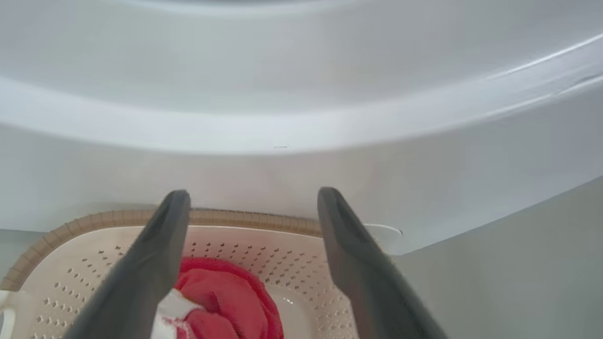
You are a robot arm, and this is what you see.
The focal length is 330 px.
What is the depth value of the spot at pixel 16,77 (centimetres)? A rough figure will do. around 16 cm
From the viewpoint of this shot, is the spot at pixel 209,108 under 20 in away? yes
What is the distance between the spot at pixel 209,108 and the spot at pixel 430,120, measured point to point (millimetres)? around 122 mm
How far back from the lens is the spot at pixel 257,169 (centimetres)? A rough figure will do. around 22 cm
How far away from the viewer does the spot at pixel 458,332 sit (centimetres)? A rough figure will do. around 48 cm
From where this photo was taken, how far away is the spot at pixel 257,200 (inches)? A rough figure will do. around 10 in
